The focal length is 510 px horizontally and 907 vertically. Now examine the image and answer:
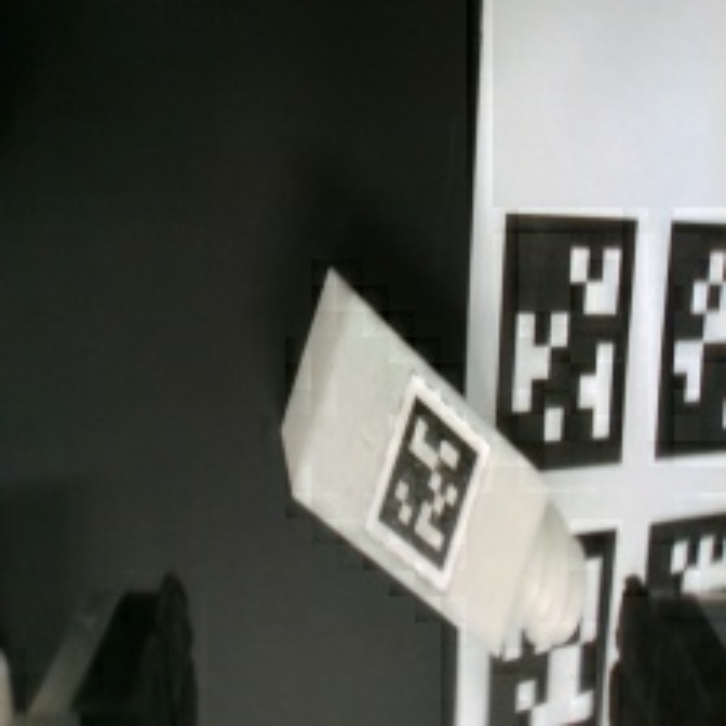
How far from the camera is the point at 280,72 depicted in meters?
0.14

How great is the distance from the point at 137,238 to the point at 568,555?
0.417 ft

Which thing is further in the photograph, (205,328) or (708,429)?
(708,429)

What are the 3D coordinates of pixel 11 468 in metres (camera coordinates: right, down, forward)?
(-0.090, 0.016, 0.129)

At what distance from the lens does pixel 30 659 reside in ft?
0.44

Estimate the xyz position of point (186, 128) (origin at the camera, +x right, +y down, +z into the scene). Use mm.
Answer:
(-46, -33, 130)

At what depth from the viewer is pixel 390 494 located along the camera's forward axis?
0.406 feet

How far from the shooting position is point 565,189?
0.528ft

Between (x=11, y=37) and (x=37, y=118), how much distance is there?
0.037 feet

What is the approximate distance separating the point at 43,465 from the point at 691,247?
20.2 centimetres

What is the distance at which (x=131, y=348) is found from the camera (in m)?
0.13

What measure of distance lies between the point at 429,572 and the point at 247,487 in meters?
0.05

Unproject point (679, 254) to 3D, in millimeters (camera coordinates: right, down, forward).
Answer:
(106, -20, 175)

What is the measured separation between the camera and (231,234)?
136mm

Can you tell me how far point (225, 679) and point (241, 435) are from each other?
4.1 centimetres

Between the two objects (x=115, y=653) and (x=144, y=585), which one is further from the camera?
(x=144, y=585)

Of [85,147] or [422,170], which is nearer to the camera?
[85,147]

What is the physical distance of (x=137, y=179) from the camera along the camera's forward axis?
0.13 meters

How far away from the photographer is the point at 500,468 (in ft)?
0.43

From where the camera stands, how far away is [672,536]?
18.9 centimetres

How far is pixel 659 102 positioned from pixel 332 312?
11.9cm

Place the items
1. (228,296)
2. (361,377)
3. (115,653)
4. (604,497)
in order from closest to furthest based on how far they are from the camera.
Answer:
(115,653)
(361,377)
(228,296)
(604,497)

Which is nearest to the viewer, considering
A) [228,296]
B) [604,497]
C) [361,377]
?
[361,377]
